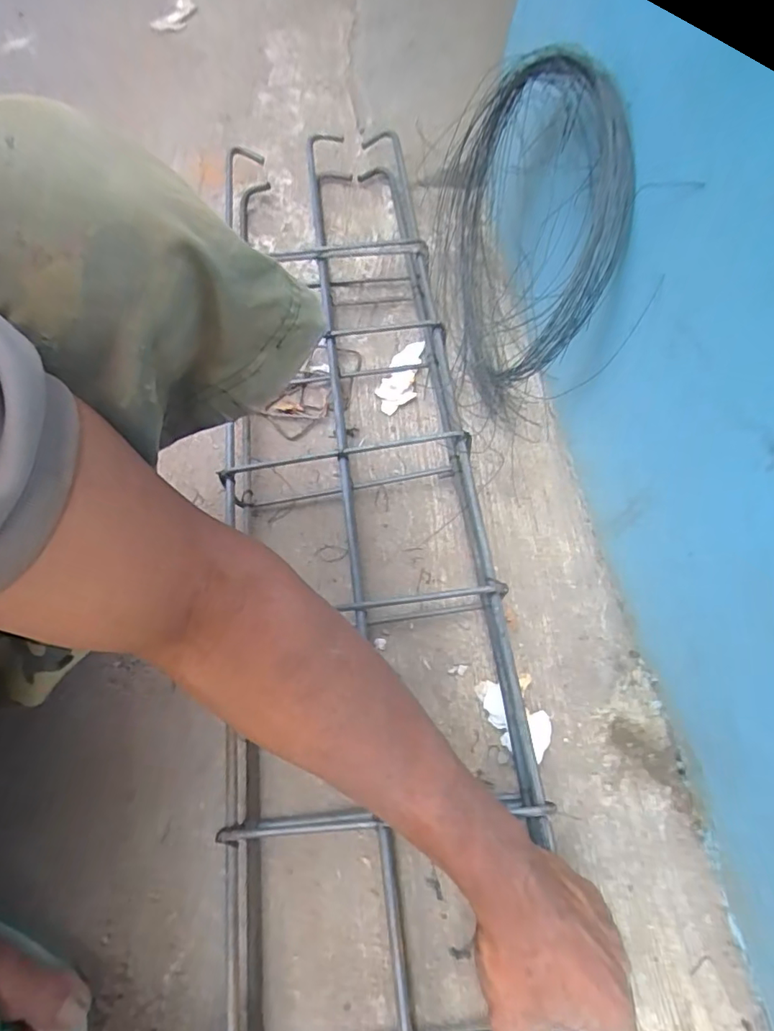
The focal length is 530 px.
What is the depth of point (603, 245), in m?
0.514
